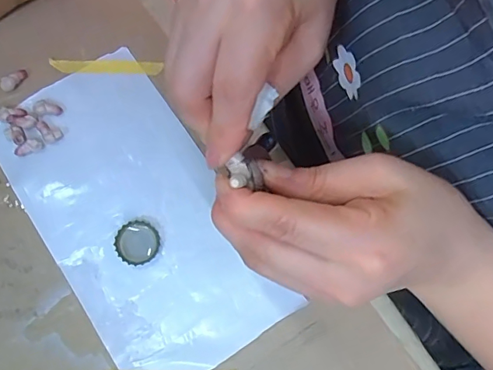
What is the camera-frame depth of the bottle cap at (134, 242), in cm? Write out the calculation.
Edges: (114, 243), (160, 243)
Actual size across the view ~ 3.0 cm
Size in the image = 160 - 114 = 46 px
Focal length ~ 450 px
Depth = focal length * actual size / size in the image = 450 * 3.0 / 46 = 29.3 cm
